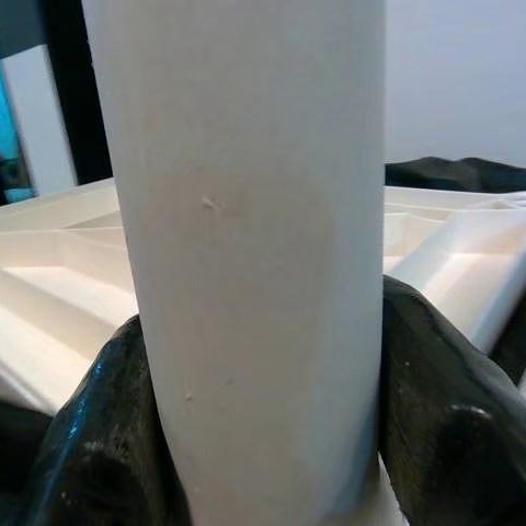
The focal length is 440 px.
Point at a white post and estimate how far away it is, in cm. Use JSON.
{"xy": [241, 104], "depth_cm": 5.3}
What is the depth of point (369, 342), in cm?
6.3
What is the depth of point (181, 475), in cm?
6.5
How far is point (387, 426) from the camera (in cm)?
6.4
